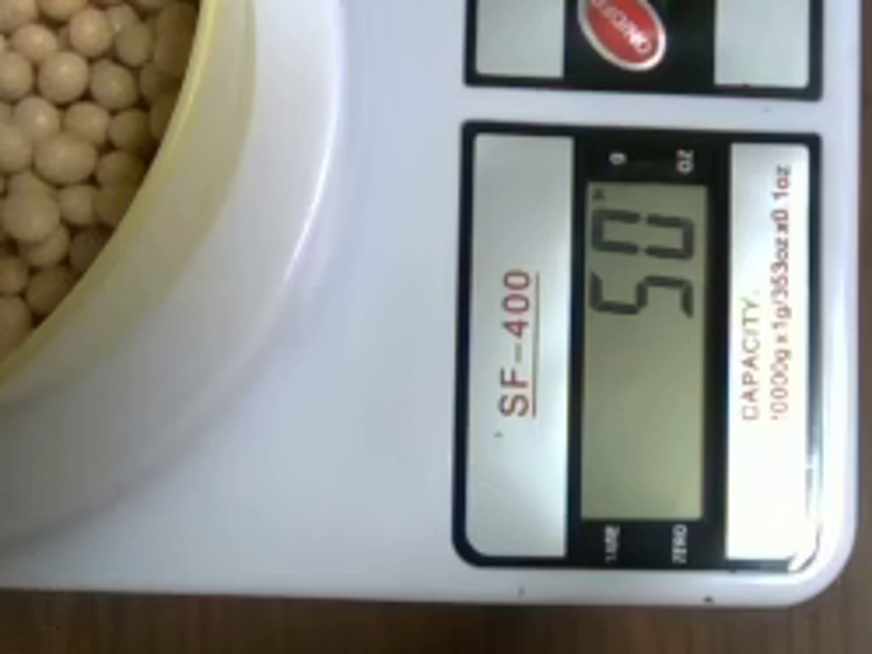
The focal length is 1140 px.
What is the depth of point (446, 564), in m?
0.174
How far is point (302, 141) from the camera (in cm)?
16.6
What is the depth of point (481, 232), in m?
0.175
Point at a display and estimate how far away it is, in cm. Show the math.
Position in the image: (646, 250)
Opposite edges: (647, 187), (647, 519)
Span in pixels = 519 - 187 = 332 px
True span ≈ 5.1 cm
Distance from the camera = focal length · true span / span in pixels = 1140 · 5.1 / 332 = 17.5 cm
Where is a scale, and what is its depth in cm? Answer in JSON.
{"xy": [481, 389], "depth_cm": 17.4}
